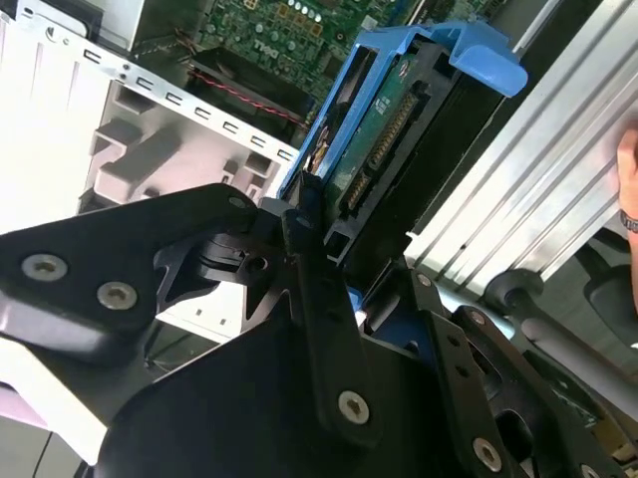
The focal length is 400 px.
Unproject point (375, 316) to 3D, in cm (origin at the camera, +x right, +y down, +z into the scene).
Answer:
(1.9, 2.5, 12.7)

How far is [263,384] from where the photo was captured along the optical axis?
2.69 inches

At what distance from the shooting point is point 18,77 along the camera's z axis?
0.44 meters

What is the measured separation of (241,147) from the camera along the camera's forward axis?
0.47 meters

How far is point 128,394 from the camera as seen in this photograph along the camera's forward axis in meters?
0.06

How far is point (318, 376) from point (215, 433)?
18 mm

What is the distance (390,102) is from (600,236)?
0.92 m

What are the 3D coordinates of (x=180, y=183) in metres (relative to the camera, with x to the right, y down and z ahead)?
(-0.171, -0.067, 0.496)

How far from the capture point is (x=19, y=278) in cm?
6.3

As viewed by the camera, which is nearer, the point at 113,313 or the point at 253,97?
the point at 113,313

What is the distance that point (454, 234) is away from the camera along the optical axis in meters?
0.53

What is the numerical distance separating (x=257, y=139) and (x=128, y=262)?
23.1 cm

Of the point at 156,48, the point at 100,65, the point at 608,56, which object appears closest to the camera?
the point at 100,65

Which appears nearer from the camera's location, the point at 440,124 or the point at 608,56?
the point at 440,124

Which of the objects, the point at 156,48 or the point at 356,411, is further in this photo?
the point at 156,48

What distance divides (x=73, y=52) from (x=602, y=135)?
534mm

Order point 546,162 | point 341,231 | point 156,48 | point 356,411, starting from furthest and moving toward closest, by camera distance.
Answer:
point 546,162 > point 156,48 > point 341,231 > point 356,411

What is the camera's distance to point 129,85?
0.28m

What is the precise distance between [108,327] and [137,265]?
0.02m

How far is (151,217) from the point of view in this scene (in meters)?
0.09

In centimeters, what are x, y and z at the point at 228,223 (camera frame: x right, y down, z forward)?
(-2.3, -0.4, 10.3)

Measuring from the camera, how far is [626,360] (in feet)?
5.67

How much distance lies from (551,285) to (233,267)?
1720 mm
